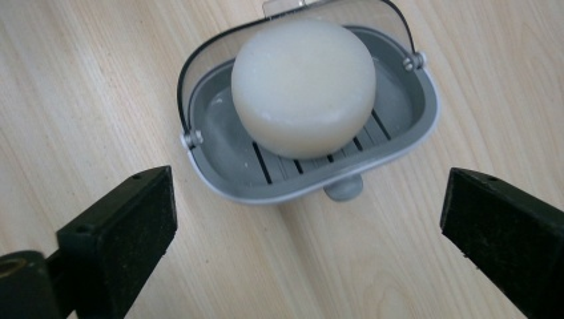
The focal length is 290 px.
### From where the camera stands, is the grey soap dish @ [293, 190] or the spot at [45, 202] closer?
grey soap dish @ [293, 190]

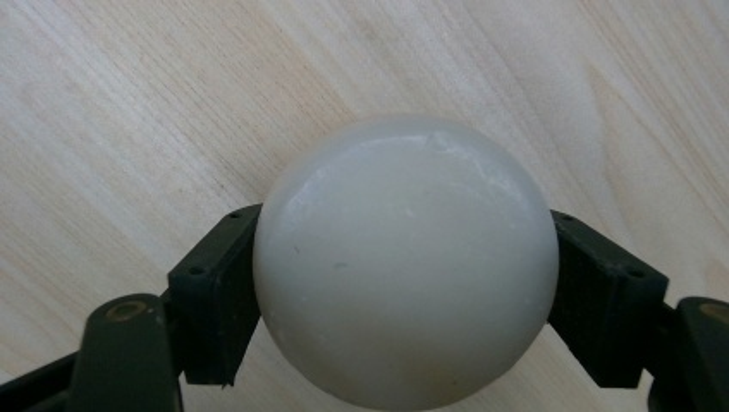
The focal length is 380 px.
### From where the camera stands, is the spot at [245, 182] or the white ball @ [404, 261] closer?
white ball @ [404, 261]

